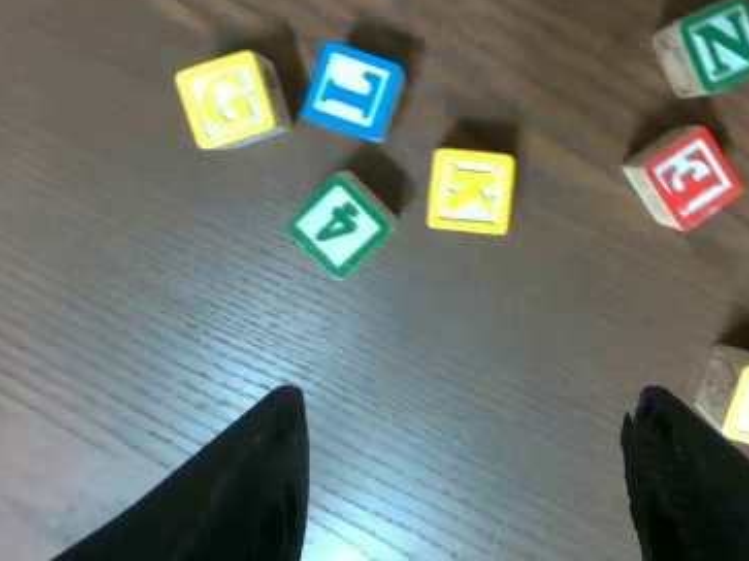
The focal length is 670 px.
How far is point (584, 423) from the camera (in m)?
0.29
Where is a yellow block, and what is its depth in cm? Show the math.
Position in the image: (469, 207)
Edge pixels: (430, 187), (512, 196)
Apparent size = √((512 − 430)² + (196 − 187)²) = 82 px
Real size ≈ 3.1 cm
Distance = focal length × real size ÷ apparent size = 670 × 3.1 ÷ 82 = 25.3 cm
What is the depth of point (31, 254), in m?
0.28
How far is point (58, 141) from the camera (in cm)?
27.5
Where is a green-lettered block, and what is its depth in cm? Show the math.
Position in the image: (341, 227)
Edge pixels: (311, 255), (372, 194)
Apparent size = √((372 − 311)² + (255 − 194)²) = 86 px
Real size ≈ 3.2 cm
Distance = focal length × real size ÷ apparent size = 670 × 3.2 ÷ 86 = 24.9 cm
